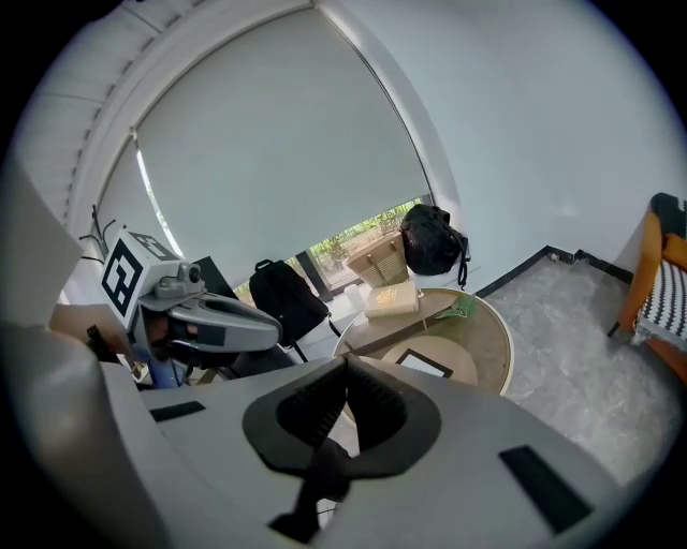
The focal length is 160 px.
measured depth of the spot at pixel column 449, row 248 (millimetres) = 737
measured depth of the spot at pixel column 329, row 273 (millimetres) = 1282
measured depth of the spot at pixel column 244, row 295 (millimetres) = 1154
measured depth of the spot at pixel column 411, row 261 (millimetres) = 872
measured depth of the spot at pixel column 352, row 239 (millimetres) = 1342
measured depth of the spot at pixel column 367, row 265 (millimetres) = 902
